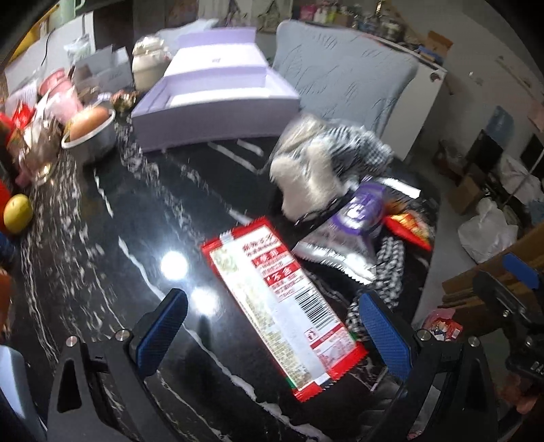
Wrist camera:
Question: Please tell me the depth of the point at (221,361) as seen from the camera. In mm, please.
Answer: 115 mm

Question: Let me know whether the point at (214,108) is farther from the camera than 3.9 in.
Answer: yes

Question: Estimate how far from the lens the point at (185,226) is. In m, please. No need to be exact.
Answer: 0.17 m

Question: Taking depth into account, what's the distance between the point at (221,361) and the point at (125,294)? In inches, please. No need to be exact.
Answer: 4 in

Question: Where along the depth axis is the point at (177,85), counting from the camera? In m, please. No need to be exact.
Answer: 0.33 m

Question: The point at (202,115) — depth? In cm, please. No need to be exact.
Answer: 22 cm

